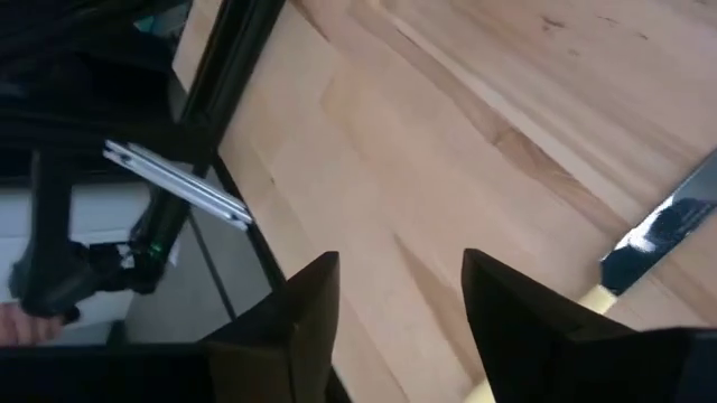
Please report the distance between the lens and the spot at pixel (104,316).

318.8 cm.

Which is closer to the camera if you compare the blade at (661,228) and the spot at pixel (188,314)?

The blade at (661,228).

Which is farther out, the spot at pixel (698,129) or the spot at pixel (401,139)?

The spot at pixel (401,139).

Please compute the straight-line distance between the spot at pixel (188,314) and the blade at (661,228).

278.6 cm.

what depth is the spot at pixel (604,52) at

17.2 cm.

